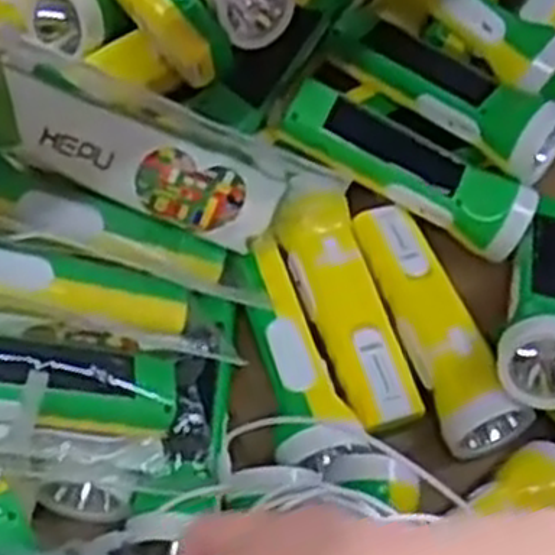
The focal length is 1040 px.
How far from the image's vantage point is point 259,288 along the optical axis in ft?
1.986

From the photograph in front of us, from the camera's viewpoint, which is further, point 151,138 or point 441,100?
point 441,100

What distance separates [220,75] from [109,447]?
0.761ft

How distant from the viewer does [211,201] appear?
57.7 cm

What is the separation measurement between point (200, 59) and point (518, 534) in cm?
39.6

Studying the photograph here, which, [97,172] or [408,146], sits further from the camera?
[408,146]

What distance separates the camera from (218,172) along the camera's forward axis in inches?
22.44

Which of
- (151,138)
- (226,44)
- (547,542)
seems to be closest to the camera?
(547,542)

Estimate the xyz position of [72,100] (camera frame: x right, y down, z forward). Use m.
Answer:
(-0.105, -0.091, 0.536)

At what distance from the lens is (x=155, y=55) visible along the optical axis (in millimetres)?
639

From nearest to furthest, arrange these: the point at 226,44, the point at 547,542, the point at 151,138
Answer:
the point at 547,542
the point at 151,138
the point at 226,44

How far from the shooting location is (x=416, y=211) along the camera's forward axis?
0.652 m

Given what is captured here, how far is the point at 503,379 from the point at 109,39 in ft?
1.030

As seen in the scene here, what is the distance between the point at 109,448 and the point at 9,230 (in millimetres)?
126

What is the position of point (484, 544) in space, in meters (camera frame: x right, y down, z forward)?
(0.057, 0.073, 0.284)

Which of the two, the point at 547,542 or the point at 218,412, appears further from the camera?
the point at 218,412

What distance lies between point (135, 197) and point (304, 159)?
5.19 inches

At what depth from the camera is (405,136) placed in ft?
2.129

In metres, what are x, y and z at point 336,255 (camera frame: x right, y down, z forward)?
(0.035, -0.014, 0.626)

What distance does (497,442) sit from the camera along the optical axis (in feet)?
1.947

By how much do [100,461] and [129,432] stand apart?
0.069 ft

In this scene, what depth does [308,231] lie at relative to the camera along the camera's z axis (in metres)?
0.650

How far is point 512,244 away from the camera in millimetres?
643
